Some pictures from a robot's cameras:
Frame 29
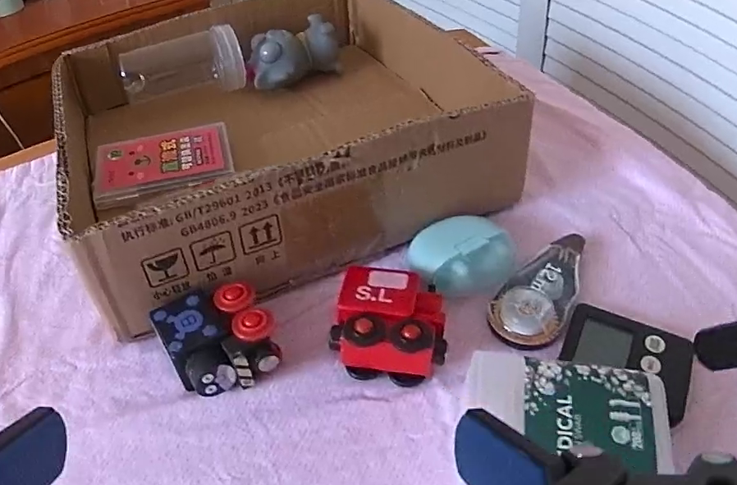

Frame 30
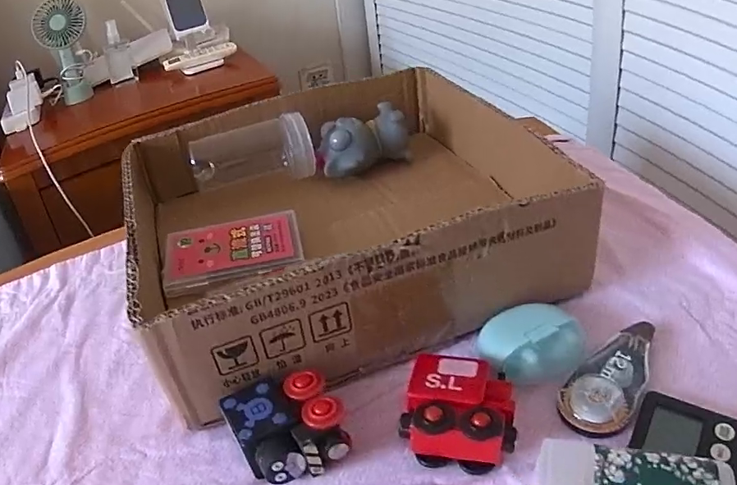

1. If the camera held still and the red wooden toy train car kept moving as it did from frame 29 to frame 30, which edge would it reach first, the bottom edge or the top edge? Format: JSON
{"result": "the bottom edge"}
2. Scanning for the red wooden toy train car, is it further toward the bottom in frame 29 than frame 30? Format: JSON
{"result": "no"}
